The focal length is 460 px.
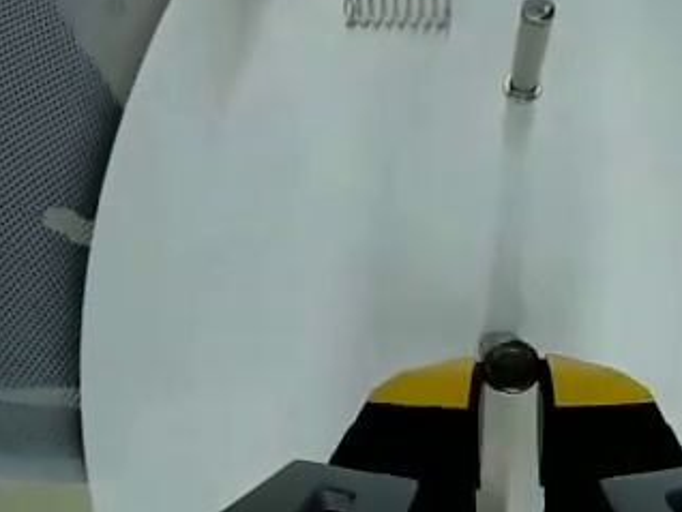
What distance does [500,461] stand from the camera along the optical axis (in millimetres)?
159

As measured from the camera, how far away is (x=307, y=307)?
18.8cm

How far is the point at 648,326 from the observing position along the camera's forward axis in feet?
0.486

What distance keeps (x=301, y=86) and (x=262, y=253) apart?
7.8 cm

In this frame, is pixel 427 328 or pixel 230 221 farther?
pixel 230 221

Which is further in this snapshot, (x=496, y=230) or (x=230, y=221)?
(x=230, y=221)

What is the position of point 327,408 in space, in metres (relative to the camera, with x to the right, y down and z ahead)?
(-0.009, 0.062, 0.180)

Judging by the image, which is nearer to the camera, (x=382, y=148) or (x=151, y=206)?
(x=382, y=148)

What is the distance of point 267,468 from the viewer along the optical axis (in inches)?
7.26

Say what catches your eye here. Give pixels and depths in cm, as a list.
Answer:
- loose spring (397,11): 19.6 cm
- bare pin (530,48): 13.8 cm

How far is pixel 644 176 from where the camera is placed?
155 millimetres

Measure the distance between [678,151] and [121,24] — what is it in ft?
1.063

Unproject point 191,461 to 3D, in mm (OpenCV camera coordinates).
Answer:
(-78, 99, 195)

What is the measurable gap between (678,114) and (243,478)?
0.844ft

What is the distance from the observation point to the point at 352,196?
18.9 cm

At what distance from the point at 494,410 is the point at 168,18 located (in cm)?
27.0

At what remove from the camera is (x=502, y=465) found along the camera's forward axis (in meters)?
0.158

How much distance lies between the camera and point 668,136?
0.153 metres
